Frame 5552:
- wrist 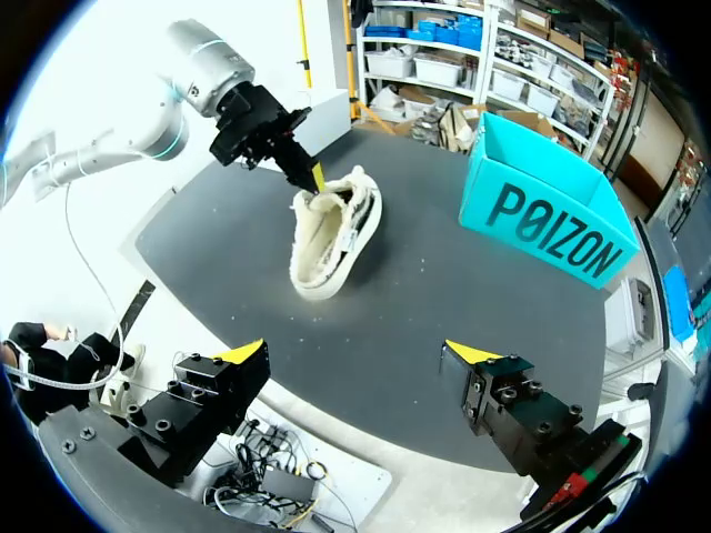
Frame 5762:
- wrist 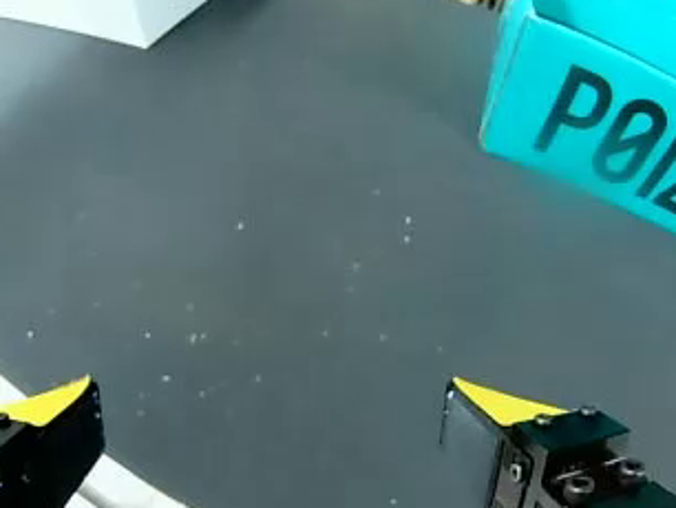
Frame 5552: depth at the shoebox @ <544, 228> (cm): 31.5
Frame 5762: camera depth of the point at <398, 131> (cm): 44.2
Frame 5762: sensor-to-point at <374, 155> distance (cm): 42.2
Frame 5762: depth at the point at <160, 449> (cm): 28.0
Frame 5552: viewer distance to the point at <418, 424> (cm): 24.2
